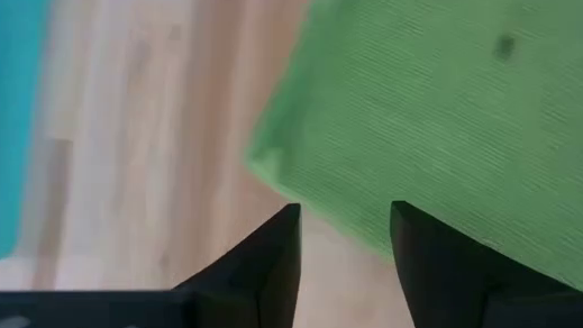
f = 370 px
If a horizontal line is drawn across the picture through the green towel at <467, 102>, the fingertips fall below it.
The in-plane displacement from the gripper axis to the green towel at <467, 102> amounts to 52 mm right and 26 mm up.
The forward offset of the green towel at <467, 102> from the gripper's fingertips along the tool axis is 46 mm.
